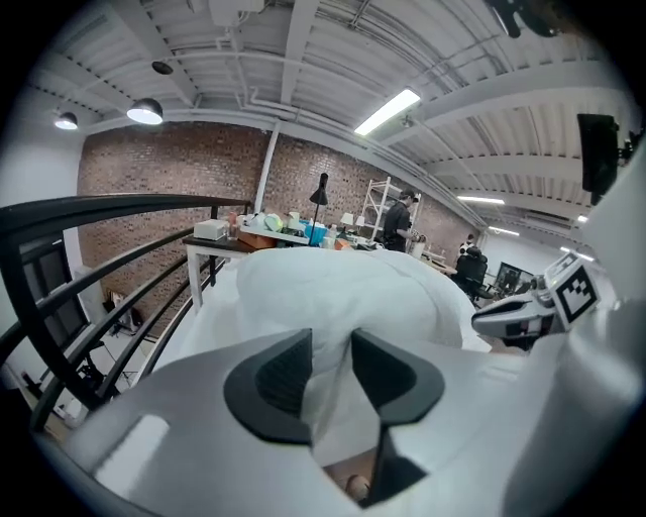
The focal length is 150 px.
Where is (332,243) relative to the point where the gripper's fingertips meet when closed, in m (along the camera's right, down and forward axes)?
(0.030, -0.131, 0.927)

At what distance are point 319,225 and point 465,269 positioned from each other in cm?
326.8

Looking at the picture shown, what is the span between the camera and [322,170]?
2.780 m

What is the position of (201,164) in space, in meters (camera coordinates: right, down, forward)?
(-2.301, -1.673, 2.081)

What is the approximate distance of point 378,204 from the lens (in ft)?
10.747

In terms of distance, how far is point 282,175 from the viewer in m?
2.597

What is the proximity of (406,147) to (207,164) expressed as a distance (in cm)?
401.7

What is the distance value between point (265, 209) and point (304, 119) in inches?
84.71

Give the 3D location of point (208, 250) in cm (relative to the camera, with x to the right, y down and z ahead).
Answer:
(-64.4, -2.4, 70.9)

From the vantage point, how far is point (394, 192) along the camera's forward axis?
284.1cm

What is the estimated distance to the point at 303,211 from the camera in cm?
290.7

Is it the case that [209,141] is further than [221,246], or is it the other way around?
[209,141]

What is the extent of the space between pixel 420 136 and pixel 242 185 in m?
3.437

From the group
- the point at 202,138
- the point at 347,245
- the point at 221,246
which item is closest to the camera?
the point at 221,246

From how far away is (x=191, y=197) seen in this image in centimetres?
72.2

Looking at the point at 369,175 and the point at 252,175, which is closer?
the point at 252,175

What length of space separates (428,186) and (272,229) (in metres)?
4.472

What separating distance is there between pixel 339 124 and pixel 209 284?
3.021m

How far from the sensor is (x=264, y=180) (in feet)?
7.944

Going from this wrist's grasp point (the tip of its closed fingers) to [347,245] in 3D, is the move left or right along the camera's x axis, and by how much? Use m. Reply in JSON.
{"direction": "right", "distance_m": 0.132}

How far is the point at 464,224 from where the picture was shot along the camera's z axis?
456.3 centimetres

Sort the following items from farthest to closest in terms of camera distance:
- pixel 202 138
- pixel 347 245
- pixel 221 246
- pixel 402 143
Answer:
pixel 402 143 > pixel 202 138 > pixel 347 245 > pixel 221 246

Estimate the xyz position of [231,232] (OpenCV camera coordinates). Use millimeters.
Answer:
(-604, -143, 872)

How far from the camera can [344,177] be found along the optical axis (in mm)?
2940

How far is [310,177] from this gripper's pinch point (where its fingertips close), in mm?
3091

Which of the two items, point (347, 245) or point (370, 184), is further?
point (370, 184)
